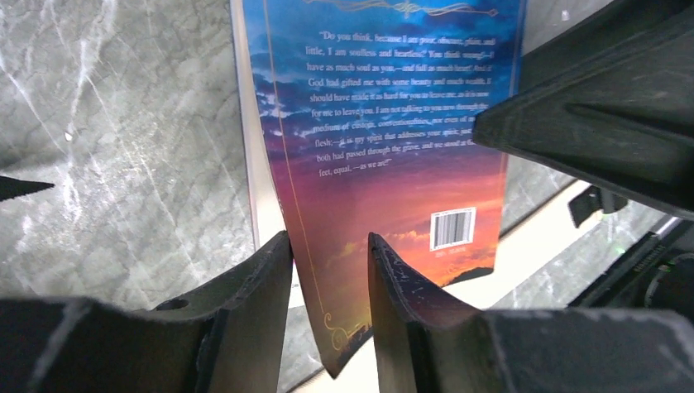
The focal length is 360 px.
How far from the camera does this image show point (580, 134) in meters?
0.132

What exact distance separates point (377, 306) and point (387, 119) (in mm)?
95

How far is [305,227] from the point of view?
0.522 feet

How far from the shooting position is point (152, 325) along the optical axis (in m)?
0.042

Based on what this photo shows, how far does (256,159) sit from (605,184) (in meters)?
0.154

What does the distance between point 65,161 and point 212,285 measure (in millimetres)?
123

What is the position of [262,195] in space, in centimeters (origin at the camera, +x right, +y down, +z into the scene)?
(-4.6, 0.0, 19.3)

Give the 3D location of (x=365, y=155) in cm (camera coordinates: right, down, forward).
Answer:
(0.9, -1.9, 17.0)

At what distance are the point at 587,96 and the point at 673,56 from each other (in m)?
0.024

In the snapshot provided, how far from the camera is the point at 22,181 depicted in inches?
5.63

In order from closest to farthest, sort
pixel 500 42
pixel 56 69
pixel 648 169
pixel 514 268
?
pixel 648 169 → pixel 56 69 → pixel 500 42 → pixel 514 268

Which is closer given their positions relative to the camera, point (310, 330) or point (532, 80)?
point (532, 80)

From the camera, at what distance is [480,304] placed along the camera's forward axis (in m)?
0.270

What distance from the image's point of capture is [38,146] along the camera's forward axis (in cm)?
15.5

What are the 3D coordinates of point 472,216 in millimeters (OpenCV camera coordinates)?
(74, 12, 211)

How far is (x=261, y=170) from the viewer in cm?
18.9

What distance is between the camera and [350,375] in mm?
248

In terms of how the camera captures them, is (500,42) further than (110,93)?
Yes

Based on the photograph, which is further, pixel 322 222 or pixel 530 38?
pixel 530 38

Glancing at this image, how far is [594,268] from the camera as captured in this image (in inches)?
11.90

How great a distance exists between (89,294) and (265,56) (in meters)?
0.150

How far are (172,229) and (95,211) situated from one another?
3.5cm

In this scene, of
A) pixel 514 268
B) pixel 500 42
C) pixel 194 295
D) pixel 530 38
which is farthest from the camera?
pixel 514 268
